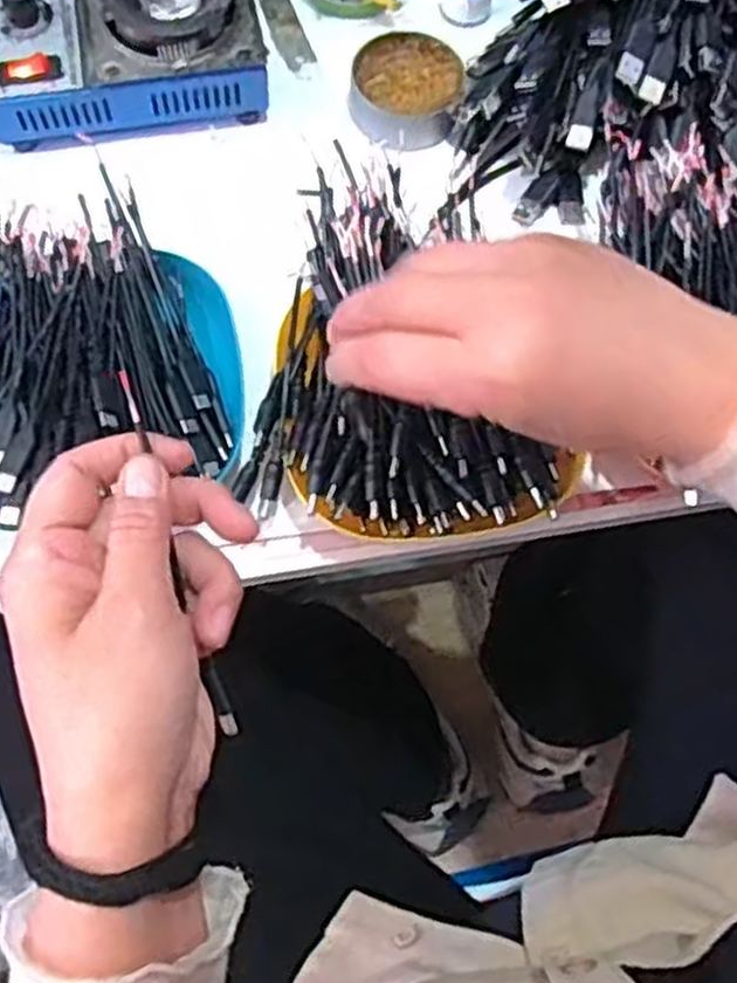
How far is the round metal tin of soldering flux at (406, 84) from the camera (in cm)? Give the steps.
Opposite edges: (406, 31), (406, 152)
Physical size ≈ 6.8 cm
Size in pixels = 152 − 31 = 121 px
Focal length ≈ 940 px
Distance from the camera = focal length × physical size ÷ size in pixels = 940 × 6.8 ÷ 121 = 52.8 cm
